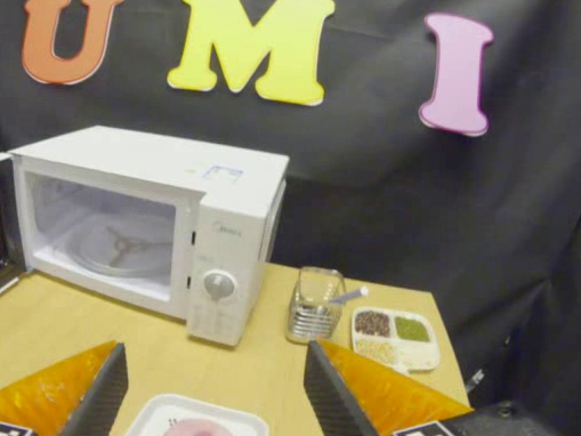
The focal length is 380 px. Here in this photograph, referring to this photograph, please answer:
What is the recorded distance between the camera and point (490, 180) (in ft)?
2.581

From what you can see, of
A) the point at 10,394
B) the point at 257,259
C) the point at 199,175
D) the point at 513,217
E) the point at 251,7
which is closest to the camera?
the point at 10,394

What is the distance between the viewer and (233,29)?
0.724 meters

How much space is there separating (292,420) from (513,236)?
75.4 centimetres

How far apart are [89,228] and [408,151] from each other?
698 millimetres

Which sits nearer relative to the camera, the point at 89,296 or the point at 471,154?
the point at 89,296

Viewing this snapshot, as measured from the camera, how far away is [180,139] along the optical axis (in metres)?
0.735

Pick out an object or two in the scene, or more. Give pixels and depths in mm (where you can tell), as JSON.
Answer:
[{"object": "pale wood-grain table", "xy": [19, 340], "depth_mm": 379}, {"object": "boxy white microwave", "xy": [156, 226]}]

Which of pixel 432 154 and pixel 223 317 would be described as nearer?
pixel 223 317

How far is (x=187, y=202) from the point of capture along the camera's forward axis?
43.7 centimetres

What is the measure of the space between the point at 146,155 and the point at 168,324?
31.7 cm

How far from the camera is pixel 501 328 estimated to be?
933 mm

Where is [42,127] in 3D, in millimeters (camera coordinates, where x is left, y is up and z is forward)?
(661, 284, 787)

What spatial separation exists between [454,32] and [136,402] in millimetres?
982

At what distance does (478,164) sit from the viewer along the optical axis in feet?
2.553

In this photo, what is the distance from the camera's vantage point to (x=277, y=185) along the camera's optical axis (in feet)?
1.801

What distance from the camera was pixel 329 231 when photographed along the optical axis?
0.870m

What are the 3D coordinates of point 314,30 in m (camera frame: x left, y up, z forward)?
(-0.077, 0.473, 0.718)
